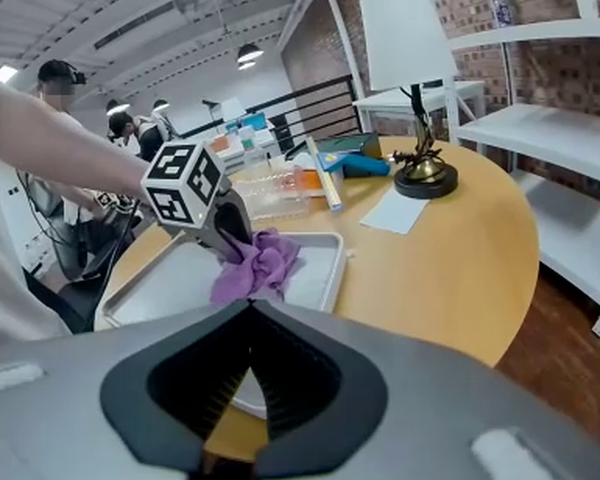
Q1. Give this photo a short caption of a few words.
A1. Gripper holding purple fabric over a tray

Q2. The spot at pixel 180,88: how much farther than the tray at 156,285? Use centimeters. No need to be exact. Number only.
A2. 339

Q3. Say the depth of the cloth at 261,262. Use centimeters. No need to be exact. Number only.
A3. 36

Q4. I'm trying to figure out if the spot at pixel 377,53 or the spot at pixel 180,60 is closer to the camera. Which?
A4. spot at pixel 377,53

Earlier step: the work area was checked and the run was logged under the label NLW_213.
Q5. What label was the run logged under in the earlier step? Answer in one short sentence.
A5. The run was logged under the label NLW_213.

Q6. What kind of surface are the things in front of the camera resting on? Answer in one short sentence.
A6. They are on a light wooden table with a rounded edge.

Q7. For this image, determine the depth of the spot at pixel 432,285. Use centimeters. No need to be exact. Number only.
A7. 29

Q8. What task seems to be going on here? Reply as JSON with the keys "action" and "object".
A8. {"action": "handling with a gripper", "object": "purple cloth"}

